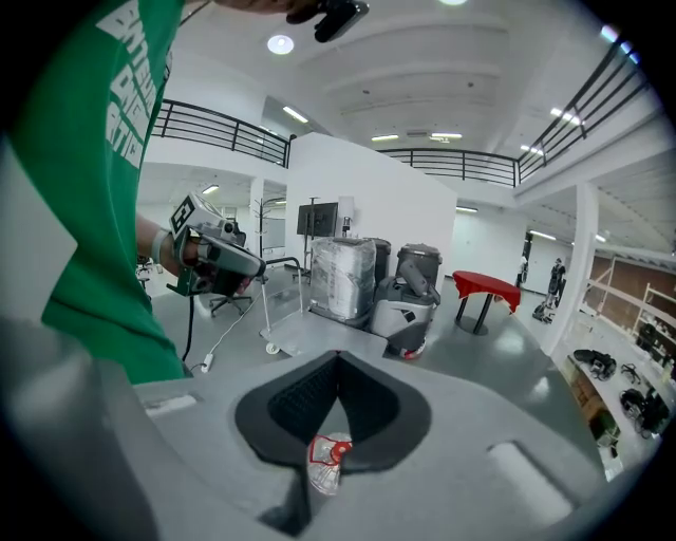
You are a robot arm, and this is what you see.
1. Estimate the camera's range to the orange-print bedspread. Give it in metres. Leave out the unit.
Orange-print bedspread not visible
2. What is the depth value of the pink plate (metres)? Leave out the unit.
Not in frame
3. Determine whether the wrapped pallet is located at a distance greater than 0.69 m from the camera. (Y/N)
Y
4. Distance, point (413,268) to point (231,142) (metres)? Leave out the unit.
4.11
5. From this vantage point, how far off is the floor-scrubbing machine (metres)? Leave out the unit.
1.30
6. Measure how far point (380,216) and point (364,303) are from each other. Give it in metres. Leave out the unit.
1.79
